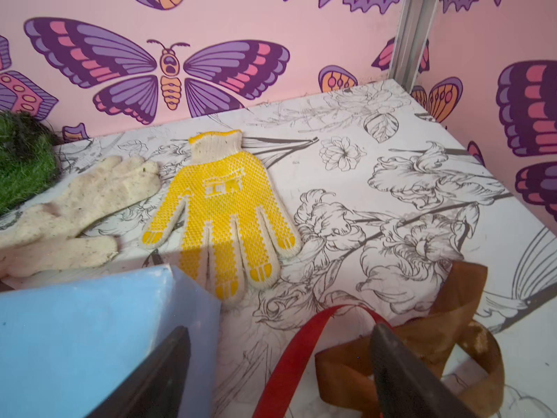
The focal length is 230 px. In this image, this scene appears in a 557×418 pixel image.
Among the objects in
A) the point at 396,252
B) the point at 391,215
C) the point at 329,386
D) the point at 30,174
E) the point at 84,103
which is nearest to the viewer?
the point at 329,386

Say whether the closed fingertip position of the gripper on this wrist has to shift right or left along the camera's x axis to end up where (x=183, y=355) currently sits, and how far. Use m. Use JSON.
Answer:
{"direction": "left", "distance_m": 0.037}

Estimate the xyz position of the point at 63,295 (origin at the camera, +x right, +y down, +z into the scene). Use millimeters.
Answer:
(-120, 45, 132)

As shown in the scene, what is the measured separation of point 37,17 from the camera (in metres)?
0.322

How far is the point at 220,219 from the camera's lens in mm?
249

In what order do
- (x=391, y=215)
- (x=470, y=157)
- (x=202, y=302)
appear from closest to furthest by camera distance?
(x=202, y=302), (x=391, y=215), (x=470, y=157)

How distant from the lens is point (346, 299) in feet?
0.624

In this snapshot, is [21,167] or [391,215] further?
[21,167]

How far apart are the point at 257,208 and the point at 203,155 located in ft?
0.392

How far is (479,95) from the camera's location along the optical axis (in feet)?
0.974

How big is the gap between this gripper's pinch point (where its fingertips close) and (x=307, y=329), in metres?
0.087

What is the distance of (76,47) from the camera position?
0.350 meters

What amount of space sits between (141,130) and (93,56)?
0.378 feet

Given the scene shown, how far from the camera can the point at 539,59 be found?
226mm

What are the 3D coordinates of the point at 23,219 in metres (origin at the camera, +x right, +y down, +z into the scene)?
(-0.295, 0.011, 0.271)

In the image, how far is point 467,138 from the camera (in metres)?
0.327

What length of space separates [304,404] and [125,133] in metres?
0.443

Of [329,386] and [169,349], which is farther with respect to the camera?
[329,386]

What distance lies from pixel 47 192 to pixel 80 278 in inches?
7.00

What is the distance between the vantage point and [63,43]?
1.130 ft

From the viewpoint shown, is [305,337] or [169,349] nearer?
[169,349]

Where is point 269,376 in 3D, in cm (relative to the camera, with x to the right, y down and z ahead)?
(-0.6, 10.9, 16.6)

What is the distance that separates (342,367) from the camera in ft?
0.457

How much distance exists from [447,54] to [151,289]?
0.451 meters

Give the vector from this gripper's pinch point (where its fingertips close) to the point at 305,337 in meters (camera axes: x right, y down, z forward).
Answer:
(0.019, 0.037, 0.075)

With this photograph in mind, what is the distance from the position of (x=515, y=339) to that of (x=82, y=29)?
1.901ft

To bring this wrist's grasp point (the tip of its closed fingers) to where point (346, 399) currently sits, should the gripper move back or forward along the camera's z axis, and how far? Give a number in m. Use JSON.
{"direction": "forward", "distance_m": 0.037}
